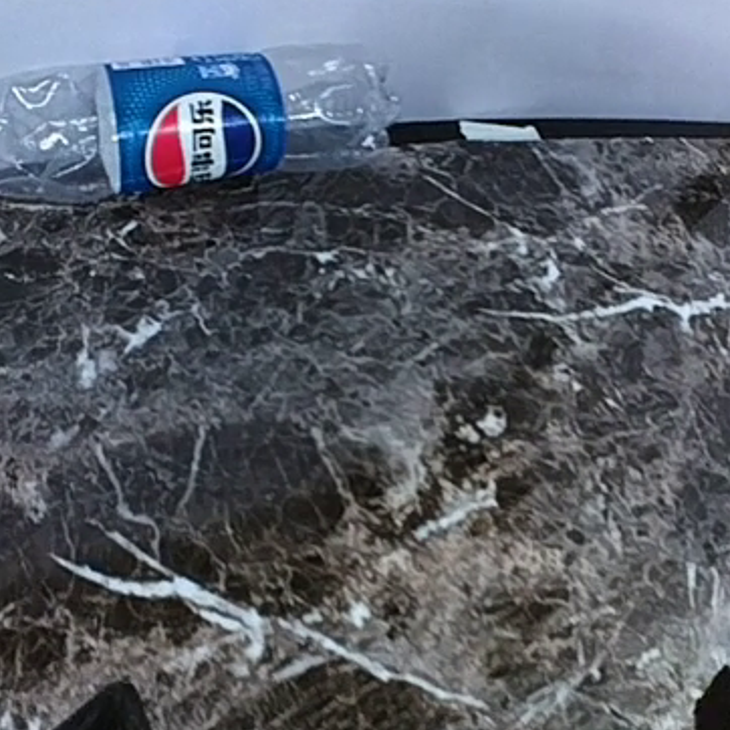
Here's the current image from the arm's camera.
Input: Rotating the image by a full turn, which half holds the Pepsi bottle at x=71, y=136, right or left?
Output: left
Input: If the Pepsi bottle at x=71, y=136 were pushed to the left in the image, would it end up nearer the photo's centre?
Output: no
